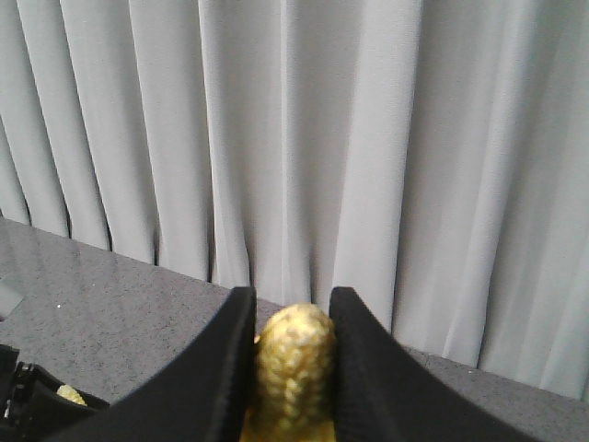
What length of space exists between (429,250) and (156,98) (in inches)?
18.77

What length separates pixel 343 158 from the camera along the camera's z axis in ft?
2.038

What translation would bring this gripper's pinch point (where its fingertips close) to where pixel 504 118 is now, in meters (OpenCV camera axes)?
(0.231, -0.128, 0.387)

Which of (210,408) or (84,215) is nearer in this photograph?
(210,408)

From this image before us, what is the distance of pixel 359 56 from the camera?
551mm

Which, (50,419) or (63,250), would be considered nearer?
(50,419)

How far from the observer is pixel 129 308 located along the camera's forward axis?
78.6cm

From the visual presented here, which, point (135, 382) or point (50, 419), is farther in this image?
point (135, 382)

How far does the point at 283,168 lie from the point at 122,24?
35.9 cm

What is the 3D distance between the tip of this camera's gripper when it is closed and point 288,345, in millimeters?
21

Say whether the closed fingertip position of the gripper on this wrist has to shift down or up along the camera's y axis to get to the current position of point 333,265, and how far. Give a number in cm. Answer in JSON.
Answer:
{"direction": "down", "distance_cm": 6.0}

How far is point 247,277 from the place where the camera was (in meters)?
0.808

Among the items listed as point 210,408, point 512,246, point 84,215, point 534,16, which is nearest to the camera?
point 210,408

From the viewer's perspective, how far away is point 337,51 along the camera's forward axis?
0.577m

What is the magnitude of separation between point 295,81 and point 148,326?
0.455 metres

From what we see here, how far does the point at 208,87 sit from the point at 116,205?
35.2 cm

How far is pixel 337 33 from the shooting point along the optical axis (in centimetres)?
56.9

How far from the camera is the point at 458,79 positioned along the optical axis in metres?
0.526

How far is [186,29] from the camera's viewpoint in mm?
684

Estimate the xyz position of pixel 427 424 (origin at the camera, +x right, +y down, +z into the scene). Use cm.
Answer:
(1.8, 2.9, 6.2)

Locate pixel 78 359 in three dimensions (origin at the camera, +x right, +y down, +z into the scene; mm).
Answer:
(-319, 225, 678)

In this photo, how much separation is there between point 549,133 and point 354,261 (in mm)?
300

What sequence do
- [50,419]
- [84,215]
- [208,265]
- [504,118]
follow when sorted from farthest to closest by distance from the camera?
[84,215] → [208,265] → [504,118] → [50,419]

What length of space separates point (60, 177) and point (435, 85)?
29.86 inches

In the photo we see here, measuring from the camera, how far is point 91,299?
811 millimetres

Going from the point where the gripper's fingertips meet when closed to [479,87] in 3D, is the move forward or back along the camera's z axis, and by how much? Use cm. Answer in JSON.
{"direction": "forward", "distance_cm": 39.0}

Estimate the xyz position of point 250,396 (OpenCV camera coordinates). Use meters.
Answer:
(-0.010, 0.044, 0.107)
